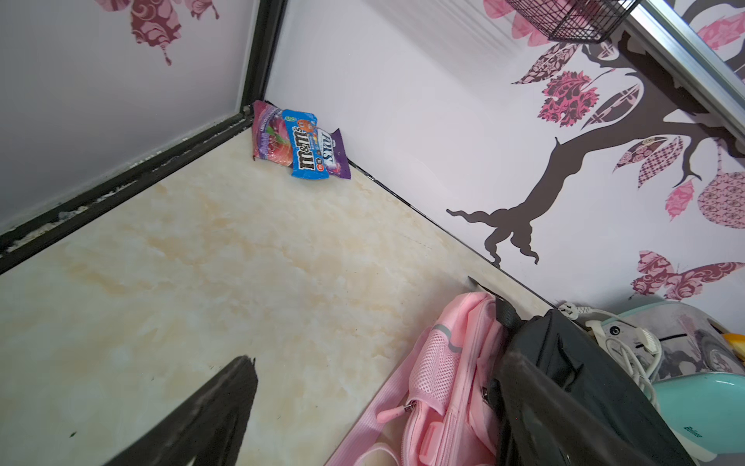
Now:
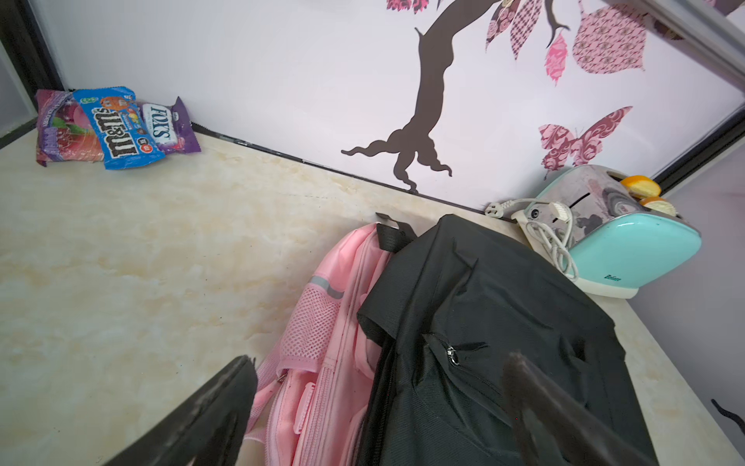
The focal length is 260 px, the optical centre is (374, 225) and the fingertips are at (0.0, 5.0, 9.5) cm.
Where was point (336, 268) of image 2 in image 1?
[455, 323]
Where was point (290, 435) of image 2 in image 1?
[416, 462]
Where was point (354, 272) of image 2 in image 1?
[471, 333]
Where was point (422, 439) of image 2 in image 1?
out of view
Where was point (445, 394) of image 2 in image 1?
out of view
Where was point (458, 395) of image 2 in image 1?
out of view
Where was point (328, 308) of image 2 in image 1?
[448, 358]
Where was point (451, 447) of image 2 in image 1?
out of view
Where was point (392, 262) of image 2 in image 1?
[517, 340]
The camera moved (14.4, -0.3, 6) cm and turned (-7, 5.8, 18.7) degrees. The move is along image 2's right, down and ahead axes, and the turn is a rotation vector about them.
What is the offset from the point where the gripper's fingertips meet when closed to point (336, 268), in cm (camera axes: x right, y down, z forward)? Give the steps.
In image 1: (455, 323)
Lens distortion: small
With the camera's turn undone = (455, 323) rotated by (7, -5.8, -18.7) degrees = (446, 262)
Disparity in x = 446 − 336 = 110 px
Pixels from centre = 446 − 374 = 72 px
Depth = (focal length × move right − pixels from centre × move ahead) ÷ disparity = (260 × 14.4 − 72 × 6) ÷ 110 = (3744 − 432) ÷ 110 = 3312 ÷ 110 = 30.1 cm
Right of the camera ≈ -4.3 cm
Down from the camera ≈ 4.7 cm
From the fingertips = (right, down, depth) − fingertips = (-4.3, 4.7, 30.1) − (0.0, 5.0, 9.5) = (-4.3, -0.3, 20.6) cm
Would closing now pinch that exact spot? no
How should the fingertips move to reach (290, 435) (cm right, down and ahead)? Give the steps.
In image 1: (416, 462)
Lens distortion: small
With the camera's turn undone = (416, 462) rotated by (7, -5.8, -18.7) degrees = (448, 387)
Disparity in x = 448 − 290 = 158 px
Pixels from centre = 448 − 374 = 74 px
Depth = (focal length × move right − pixels from centre × move ahead) ÷ disparity = (260 × 14.4 − 74 × 6) ÷ 158 = (3744 − 444) ÷ 158 = 3300 ÷ 158 = 20.9 cm
Right of the camera ≈ -6.8 cm
Down from the camera ≈ 15.9 cm
From the fingertips = (right, down, depth) − fingertips = (-6.8, 15.9, 20.9) − (0.0, 5.0, 9.5) = (-6.8, 10.9, 11.4) cm
Would closing now pinch that exact spot? no
